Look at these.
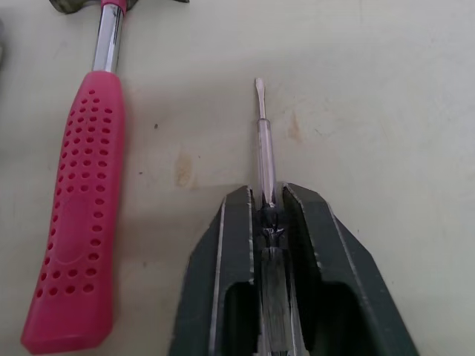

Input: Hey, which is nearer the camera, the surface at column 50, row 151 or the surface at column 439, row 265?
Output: the surface at column 439, row 265
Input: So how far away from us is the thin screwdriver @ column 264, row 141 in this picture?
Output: 10.9cm
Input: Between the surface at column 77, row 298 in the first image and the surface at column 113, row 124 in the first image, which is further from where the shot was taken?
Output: the surface at column 113, row 124 in the first image
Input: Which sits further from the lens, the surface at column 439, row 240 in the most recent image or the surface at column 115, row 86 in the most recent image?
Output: the surface at column 115, row 86 in the most recent image
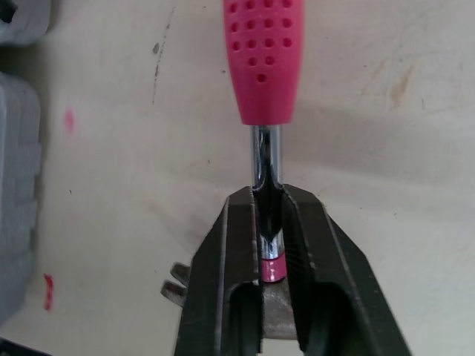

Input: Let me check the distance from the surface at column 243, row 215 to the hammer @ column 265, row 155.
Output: 2.3cm
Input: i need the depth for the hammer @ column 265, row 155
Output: 9.2cm
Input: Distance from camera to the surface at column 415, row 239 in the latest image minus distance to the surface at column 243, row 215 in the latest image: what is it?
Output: 2.6cm
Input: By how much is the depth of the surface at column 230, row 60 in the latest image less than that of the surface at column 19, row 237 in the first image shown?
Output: 2.1cm
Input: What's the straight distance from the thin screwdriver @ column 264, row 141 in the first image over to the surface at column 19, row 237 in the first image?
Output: 9.7cm
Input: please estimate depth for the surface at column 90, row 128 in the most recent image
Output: 11.8cm
